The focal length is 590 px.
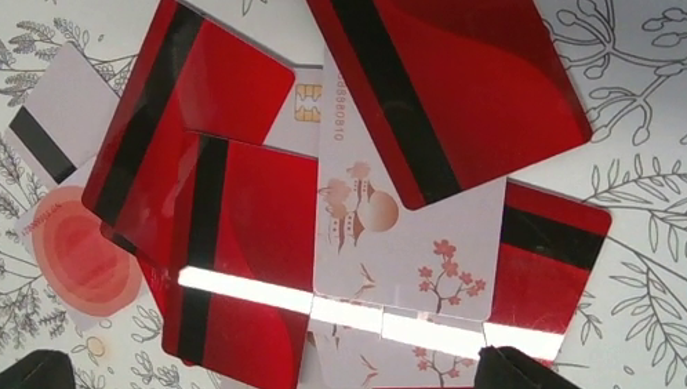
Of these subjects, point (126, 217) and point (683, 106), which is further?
point (126, 217)

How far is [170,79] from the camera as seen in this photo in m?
0.193

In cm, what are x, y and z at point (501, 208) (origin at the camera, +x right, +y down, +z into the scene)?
(4.4, 0.4, 17.4)

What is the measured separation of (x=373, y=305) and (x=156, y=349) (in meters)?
0.096

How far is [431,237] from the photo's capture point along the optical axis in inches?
7.13

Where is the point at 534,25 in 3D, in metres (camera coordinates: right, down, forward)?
(0.049, -0.044, 0.160)

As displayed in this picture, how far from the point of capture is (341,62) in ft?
0.575

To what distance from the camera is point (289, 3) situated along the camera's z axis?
0.579ft

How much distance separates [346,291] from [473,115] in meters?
0.068

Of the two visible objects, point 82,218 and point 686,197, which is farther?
point 82,218

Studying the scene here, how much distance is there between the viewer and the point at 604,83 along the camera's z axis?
0.160 m

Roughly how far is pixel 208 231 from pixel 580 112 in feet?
0.394

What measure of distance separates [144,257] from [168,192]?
29 millimetres

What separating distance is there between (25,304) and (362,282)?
0.510ft

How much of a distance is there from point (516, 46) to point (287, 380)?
0.130 metres

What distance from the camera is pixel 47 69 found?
20.8 cm

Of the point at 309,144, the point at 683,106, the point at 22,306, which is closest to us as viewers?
the point at 683,106

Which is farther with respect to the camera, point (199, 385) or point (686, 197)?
point (199, 385)

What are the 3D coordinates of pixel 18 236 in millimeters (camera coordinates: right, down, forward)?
(-136, 18, 233)

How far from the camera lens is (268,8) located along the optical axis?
0.179m

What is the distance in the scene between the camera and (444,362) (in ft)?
0.623

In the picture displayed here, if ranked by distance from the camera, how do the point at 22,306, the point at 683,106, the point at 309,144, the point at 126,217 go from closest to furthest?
the point at 683,106 < the point at 309,144 < the point at 126,217 < the point at 22,306

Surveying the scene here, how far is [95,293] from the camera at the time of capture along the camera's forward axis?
0.229m
